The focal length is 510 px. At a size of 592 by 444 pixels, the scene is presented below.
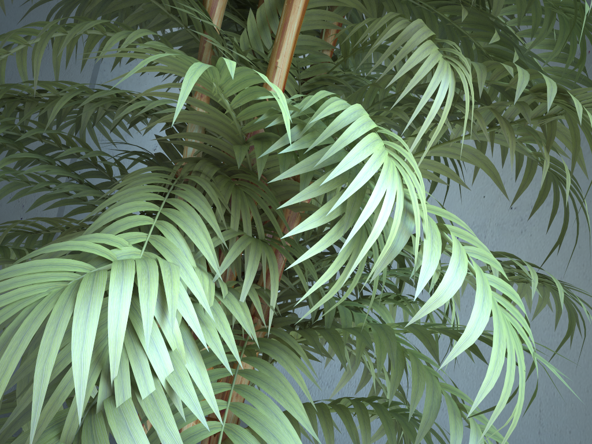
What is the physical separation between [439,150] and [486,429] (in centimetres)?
35

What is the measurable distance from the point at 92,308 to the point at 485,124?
0.42m

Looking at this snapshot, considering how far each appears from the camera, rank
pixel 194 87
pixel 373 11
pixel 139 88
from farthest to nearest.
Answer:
pixel 139 88 → pixel 373 11 → pixel 194 87

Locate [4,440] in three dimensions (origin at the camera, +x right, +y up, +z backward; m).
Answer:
(-0.17, -0.13, -0.30)

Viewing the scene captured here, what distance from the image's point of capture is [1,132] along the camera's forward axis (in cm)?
61

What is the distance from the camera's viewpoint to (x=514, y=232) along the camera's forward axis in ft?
4.92

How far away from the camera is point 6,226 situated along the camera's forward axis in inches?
22.8

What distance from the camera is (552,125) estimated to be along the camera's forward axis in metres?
0.54

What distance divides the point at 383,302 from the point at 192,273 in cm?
38

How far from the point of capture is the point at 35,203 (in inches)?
28.5

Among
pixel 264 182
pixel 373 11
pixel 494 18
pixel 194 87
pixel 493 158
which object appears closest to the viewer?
pixel 194 87

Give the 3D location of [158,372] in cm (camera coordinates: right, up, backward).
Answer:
(-8, -9, -32)

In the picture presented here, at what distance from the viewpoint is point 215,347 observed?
1.16 feet

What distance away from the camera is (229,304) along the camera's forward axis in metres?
0.41

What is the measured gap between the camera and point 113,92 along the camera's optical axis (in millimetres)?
589

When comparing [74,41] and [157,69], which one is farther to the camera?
[74,41]

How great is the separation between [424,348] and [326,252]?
0.97 meters

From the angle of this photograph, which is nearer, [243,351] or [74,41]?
[243,351]

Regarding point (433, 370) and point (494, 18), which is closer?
point (433, 370)

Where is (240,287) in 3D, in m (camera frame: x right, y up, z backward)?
(-0.05, -0.06, -0.50)

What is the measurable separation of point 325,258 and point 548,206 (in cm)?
107

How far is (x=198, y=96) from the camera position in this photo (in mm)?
622

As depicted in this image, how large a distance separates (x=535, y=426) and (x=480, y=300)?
1.26 m
